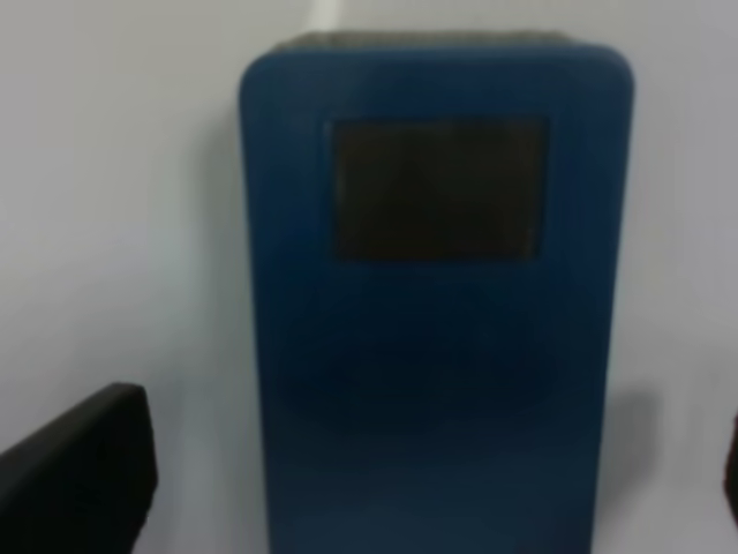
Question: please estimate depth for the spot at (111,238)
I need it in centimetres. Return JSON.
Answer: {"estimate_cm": 15}

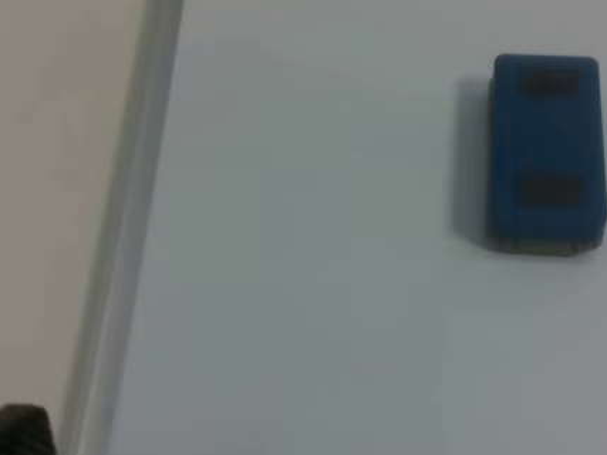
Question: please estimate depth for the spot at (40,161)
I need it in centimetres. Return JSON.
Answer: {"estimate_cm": 45}

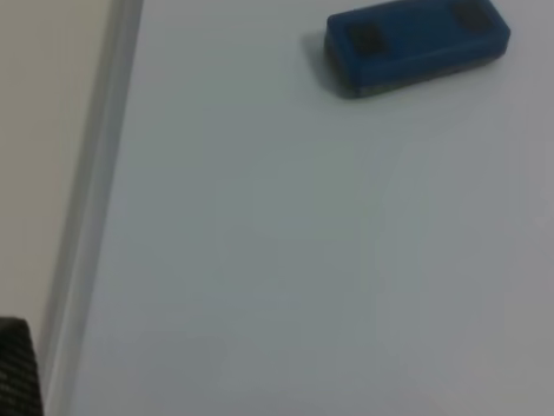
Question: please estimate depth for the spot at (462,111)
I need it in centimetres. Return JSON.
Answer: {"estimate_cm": 46}

